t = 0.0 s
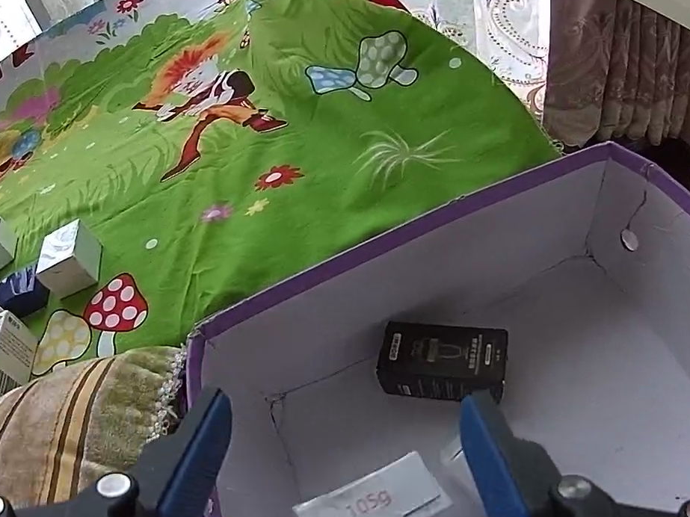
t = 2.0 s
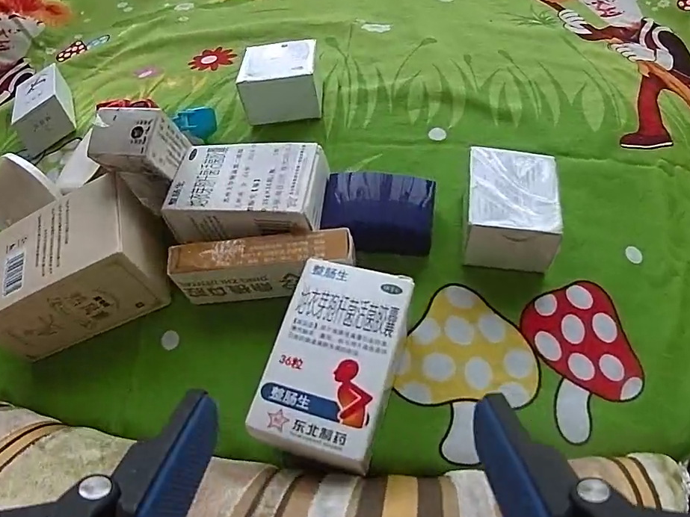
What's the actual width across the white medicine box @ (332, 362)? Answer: 4.2 cm
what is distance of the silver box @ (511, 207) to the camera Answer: 17.7 cm
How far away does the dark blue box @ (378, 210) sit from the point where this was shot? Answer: 19.6 cm
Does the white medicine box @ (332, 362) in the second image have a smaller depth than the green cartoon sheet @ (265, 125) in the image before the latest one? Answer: Yes
